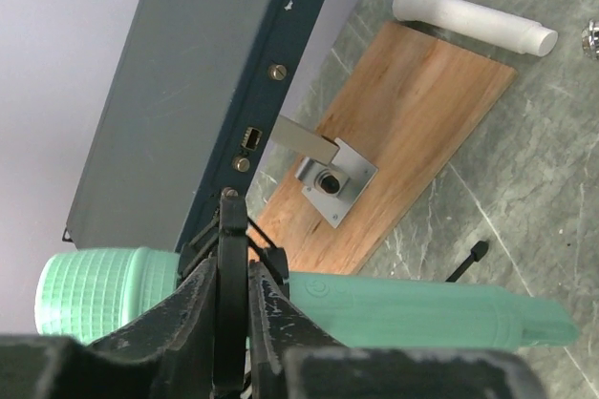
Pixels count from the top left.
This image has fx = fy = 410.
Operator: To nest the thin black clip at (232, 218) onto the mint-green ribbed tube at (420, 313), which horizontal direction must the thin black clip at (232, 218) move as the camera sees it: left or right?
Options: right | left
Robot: right
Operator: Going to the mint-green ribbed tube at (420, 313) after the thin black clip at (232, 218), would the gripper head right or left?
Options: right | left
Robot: right
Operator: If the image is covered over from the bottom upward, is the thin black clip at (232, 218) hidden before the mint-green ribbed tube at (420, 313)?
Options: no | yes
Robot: no
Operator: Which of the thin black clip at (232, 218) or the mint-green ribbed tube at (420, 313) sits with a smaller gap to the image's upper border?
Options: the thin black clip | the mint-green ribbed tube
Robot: the thin black clip
